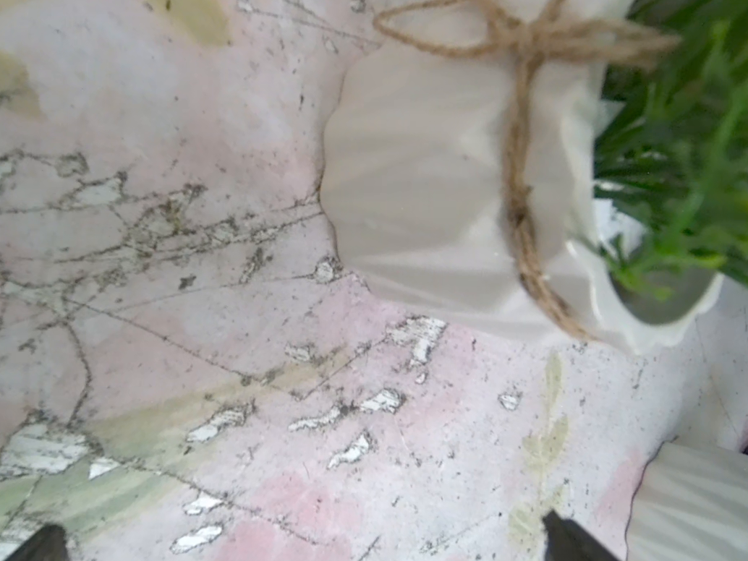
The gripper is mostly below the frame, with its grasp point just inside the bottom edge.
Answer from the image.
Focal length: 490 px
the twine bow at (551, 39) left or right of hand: Right.
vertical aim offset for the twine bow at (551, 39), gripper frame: Up 84 mm.
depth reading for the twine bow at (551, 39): 89 mm.
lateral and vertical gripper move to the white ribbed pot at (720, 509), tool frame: Right 208 mm / down 121 mm.
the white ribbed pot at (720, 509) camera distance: 246 mm.
